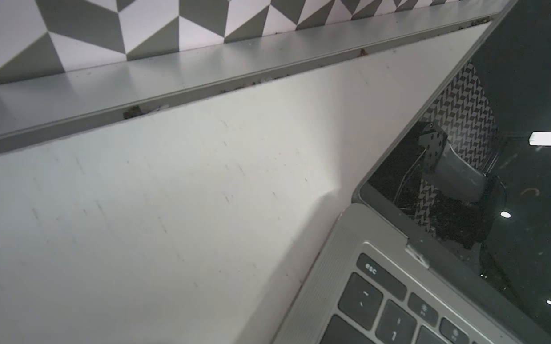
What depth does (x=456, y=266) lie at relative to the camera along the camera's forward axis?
0.467ft

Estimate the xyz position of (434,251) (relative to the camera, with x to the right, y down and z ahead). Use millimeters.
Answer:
(78, 37, 143)

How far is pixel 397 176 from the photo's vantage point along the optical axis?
0.143 meters

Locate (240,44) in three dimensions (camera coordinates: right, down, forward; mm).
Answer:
(-20, -69, 181)

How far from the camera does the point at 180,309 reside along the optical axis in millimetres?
105

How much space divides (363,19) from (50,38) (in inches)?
7.65

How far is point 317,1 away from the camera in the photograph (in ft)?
0.631

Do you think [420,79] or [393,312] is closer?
[393,312]

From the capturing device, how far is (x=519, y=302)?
0.472 feet

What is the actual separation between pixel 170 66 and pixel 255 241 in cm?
9.6

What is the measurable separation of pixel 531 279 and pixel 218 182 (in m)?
0.159

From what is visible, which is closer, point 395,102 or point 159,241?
point 159,241

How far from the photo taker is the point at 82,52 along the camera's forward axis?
0.139m

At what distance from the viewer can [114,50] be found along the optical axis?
0.146 m

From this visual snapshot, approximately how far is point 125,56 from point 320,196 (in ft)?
0.378

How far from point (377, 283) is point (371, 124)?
9.1 cm

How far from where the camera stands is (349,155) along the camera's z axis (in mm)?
164

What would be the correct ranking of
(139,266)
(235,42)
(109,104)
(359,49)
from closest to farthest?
(139,266) → (109,104) → (235,42) → (359,49)

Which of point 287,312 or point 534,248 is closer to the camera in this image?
point 287,312

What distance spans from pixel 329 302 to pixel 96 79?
0.458 ft

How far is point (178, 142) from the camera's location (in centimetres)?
13.0

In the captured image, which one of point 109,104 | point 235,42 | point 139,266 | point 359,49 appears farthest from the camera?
point 359,49

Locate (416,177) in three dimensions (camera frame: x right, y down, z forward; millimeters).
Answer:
(68, 3, 142)
